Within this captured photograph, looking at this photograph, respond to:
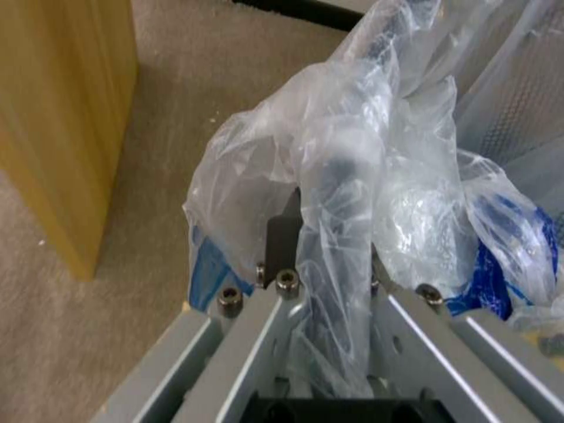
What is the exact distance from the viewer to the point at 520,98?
0.172 metres

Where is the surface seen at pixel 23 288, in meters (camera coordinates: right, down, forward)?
(-0.379, 0.082, 0.414)

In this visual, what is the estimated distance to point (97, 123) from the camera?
16.99 inches

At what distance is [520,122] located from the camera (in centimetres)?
17.7

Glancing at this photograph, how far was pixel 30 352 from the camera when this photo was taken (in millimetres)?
387

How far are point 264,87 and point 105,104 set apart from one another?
14.39 inches

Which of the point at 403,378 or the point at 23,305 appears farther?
the point at 23,305

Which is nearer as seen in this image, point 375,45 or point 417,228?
point 375,45

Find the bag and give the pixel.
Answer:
[352, 193]

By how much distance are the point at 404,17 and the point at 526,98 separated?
0.101 metres

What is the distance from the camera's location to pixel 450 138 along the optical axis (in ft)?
0.558

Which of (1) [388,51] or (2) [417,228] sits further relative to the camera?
(2) [417,228]

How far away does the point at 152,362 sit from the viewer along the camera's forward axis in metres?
0.071

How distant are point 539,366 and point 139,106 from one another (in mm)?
677

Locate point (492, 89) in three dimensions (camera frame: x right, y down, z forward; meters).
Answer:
(0.128, -0.057, 0.174)

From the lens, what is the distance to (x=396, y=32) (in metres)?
0.128

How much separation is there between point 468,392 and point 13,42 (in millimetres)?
355

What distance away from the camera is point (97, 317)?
0.425 meters
